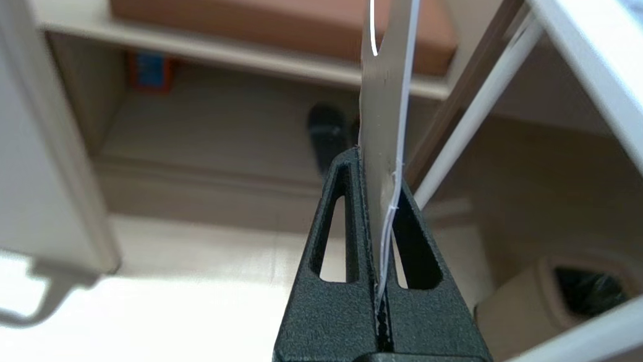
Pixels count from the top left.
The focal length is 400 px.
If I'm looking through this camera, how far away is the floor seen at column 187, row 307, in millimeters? Depth: 908 mm.
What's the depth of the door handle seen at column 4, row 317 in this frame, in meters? About 0.821 m from the camera.
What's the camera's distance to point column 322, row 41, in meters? 0.826 m, roughly.
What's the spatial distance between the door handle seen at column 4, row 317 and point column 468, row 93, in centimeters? Straight line: 107.5 cm.
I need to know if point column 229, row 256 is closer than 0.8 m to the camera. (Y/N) N
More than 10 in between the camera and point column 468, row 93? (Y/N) Y
